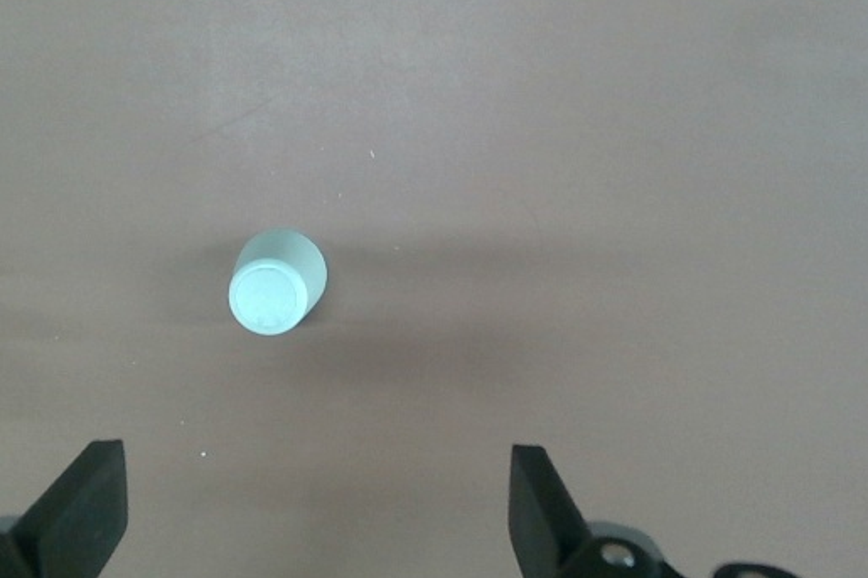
hand lateral shift for the pale mint tumbler - 4.8cm left
the pale mint tumbler camera depth - 45.8cm
